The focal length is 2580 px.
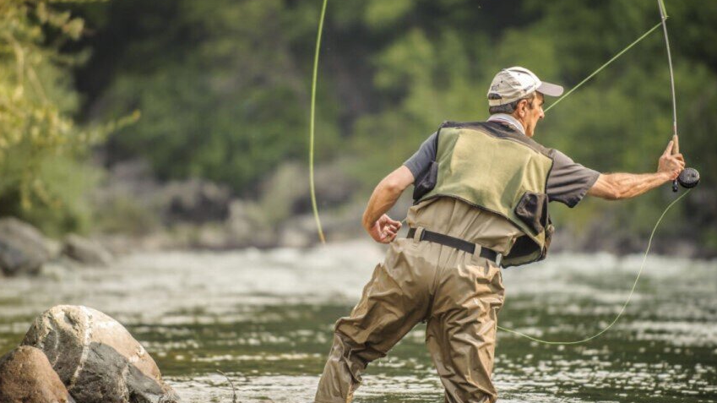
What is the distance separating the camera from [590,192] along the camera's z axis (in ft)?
41.5

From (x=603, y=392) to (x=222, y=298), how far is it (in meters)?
16.4

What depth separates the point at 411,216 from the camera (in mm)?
12772

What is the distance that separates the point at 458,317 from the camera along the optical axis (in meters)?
12.6

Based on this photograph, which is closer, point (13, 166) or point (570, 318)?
point (570, 318)

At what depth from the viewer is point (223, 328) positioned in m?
24.6

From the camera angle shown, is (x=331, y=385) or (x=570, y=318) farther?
(x=570, y=318)

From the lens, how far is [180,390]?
15782 millimetres

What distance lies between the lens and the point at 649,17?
233 ft

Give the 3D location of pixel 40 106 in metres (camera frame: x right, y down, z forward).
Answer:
(-2.50, -0.75, 20.33)

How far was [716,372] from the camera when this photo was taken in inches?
716

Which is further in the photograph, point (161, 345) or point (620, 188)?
point (161, 345)

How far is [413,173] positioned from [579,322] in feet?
47.1

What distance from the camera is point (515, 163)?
1252 cm

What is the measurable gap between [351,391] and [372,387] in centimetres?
320

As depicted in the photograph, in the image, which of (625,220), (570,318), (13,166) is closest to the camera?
(570,318)

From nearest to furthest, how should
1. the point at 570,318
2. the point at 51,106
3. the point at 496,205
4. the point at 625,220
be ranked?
the point at 496,205 → the point at 51,106 → the point at 570,318 → the point at 625,220

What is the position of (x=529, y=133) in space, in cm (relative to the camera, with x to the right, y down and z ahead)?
(89, -35, 1336)

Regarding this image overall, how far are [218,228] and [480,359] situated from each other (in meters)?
62.8

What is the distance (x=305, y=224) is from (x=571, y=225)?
11.9 m

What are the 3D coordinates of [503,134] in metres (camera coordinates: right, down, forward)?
(0.72, -0.33, 12.70)

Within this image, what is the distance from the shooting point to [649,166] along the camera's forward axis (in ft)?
197

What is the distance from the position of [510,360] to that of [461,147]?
292 inches
